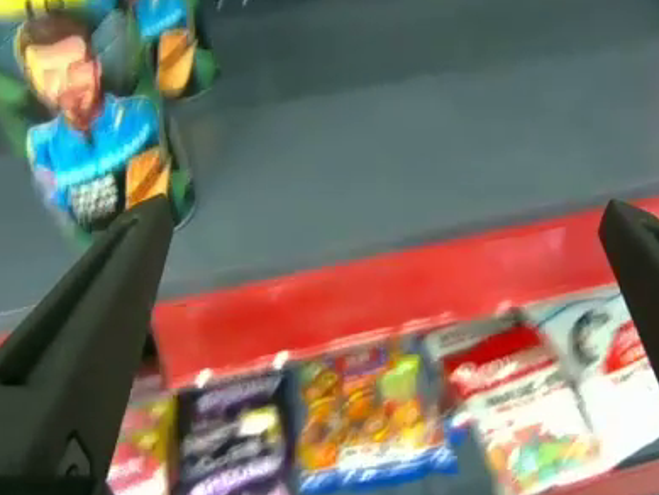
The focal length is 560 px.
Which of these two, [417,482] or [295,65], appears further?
[417,482]

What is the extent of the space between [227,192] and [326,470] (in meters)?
0.378

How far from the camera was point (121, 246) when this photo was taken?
0.351 ft

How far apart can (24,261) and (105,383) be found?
0.213m

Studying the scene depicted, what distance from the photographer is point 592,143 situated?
11.75 inches

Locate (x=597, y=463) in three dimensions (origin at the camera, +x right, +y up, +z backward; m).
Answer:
(0.282, -0.227, -0.577)

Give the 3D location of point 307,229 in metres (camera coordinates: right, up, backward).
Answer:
(-0.010, 0.008, -0.268)

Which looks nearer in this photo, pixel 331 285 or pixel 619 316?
pixel 331 285

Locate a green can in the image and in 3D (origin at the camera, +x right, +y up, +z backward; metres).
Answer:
(85, 80), at (-0.092, 0.063, -0.212)

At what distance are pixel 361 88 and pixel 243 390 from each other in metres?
0.409

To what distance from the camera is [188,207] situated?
0.918 feet

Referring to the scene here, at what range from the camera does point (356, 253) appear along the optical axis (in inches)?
10.04

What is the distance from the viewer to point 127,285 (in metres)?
0.102

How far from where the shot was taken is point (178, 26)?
0.336 metres

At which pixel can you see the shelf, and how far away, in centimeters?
[487,114], 32.8 centimeters

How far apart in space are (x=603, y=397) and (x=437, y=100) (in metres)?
0.433

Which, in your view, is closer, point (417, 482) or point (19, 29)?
point (19, 29)

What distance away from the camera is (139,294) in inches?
4.26

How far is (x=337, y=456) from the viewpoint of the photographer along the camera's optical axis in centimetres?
57.6
